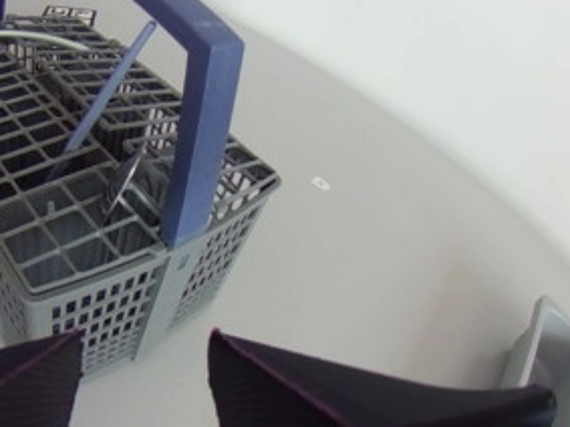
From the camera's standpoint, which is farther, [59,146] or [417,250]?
[417,250]

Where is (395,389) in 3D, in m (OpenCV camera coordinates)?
(0.021, 0.030, 0.076)

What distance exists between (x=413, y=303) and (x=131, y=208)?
11.69 inches

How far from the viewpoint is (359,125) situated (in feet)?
2.000

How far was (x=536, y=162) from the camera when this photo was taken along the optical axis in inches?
23.74

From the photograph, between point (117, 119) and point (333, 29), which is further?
point (333, 29)

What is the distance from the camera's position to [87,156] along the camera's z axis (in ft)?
0.680

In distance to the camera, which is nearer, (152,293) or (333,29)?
(152,293)

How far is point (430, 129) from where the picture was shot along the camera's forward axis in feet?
2.212

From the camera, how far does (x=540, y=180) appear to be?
2.000ft

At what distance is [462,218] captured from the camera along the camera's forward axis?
0.550 metres

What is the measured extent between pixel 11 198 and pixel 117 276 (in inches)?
2.27

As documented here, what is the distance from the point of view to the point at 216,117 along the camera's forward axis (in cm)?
15.5

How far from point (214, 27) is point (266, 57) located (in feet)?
1.798

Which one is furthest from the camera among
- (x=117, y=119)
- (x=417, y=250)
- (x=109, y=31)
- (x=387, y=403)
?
(x=109, y=31)

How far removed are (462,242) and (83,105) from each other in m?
0.436

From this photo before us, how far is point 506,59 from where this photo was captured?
0.565 metres

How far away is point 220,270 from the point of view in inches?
10.72

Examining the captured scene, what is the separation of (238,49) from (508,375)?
36.7 centimetres

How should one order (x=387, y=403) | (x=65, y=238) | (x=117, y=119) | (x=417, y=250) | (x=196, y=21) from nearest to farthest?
(x=387, y=403) → (x=196, y=21) → (x=65, y=238) → (x=117, y=119) → (x=417, y=250)

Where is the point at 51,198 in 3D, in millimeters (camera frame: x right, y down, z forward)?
(-99, -7, 177)

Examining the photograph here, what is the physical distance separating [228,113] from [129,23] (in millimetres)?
542

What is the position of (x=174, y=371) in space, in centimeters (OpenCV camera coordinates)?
(-6.6, 10.0, 27.0)
